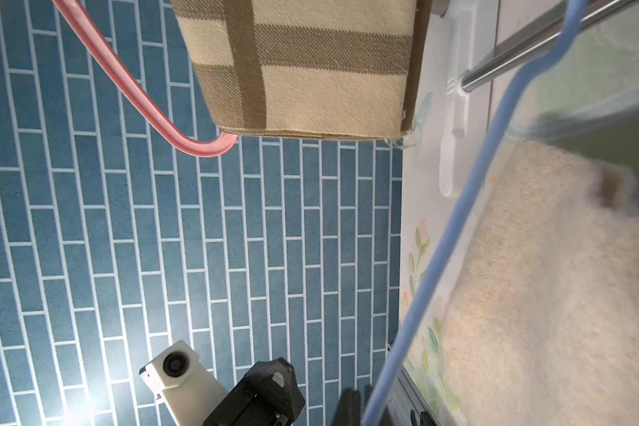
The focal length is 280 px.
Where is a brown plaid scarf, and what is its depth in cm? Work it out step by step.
Position in the image: (305, 55)
Edge pixels: (192, 62), (421, 62)
Size in the image = 421 − 192 = 229 px
Actual size ≈ 21.1 cm
Distance from the camera = focal length × actual size / size in the image = 280 × 21.1 / 229 = 25.8 cm
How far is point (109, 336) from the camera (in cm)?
56.9
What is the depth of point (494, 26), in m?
0.30
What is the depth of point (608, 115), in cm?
20.1
